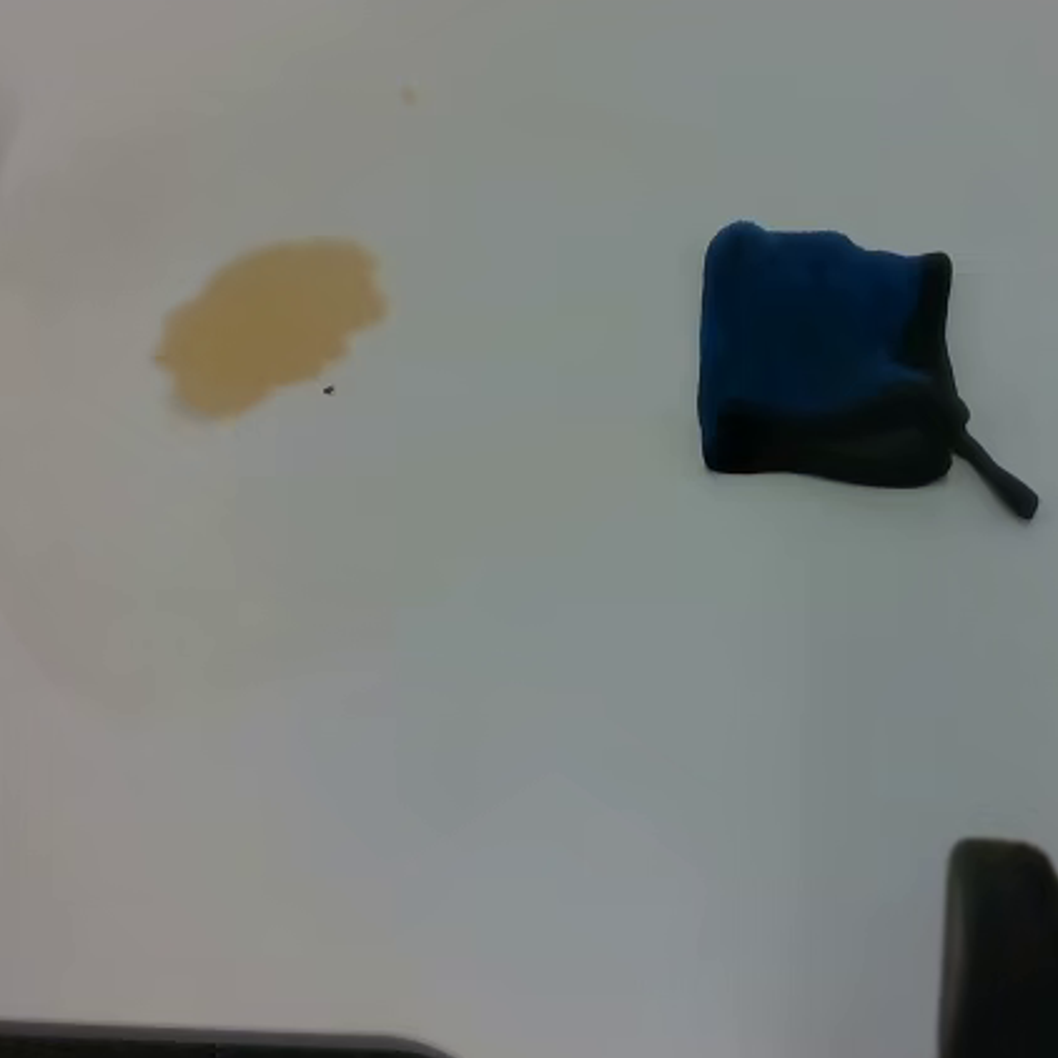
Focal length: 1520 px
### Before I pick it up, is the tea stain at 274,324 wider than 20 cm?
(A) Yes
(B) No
(B) No

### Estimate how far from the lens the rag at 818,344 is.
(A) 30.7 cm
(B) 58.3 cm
(B) 58.3 cm

